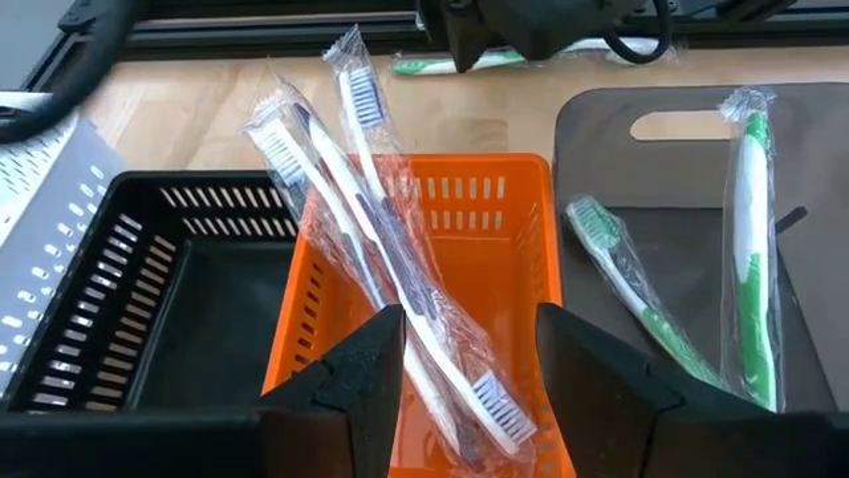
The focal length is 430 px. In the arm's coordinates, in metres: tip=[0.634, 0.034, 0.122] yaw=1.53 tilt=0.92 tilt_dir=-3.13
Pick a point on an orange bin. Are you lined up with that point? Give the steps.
Orange bin: at (511, 199)
Where the gripper would land if lowered vertically: (469, 392)
Gap right in the picture ≈ 0.026 m
Gap up in the picture ≈ 0.093 m
Picture right, in the arm's axes = (cos(yaw), sin(yaw)) = (cos(1.53), sin(1.53)) = (0.041, 0.999)
Picture up, in the arm's axes = (-sin(yaw), cos(yaw)) = (-0.999, 0.041)
Move = gap right × picture right + gap up × picture up = 0.026 × (0.041, 0.999) + 0.093 × (-0.999, 0.041) = (-0.092, 0.030) m
Target = tip + move = (0.634, 0.034) + (-0.092, 0.030) = (0.542, 0.064) m
Length of the move = √((-0.092)² + 0.030²) = 0.097 m
Lined up (within 0.02 m)? 0.097 ≥ 0.02, so no
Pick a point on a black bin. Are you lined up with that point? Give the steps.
Black bin: at (174, 280)
Where the gripper would land if lowered vertically: (469, 392)
Gap right in the picture ≈ -0.166 m
Gap up in the picture ≈ 0.072 m
Picture right, in the arm's axes = (cos(yaw), sin(yaw)) = (cos(1.53), sin(1.53)) = (0.041, 0.999)
Picture up, in the arm's axes = (-sin(yaw), cos(yaw)) = (-0.999, 0.041)
Move = gap right × picture right + gap up × picture up = -0.166 × (0.041, 0.999) + 0.072 × (-0.999, 0.041) = (-0.079, -0.163) m
Target = tip + move = (0.634, 0.034) + (-0.079, -0.163) = (0.555, -0.129) m
Length of the move = √((-0.079)² + (-0.163)²) = 0.181 m
Lined up (within 0.02 m)? 0.181 ≥ 0.02, so no
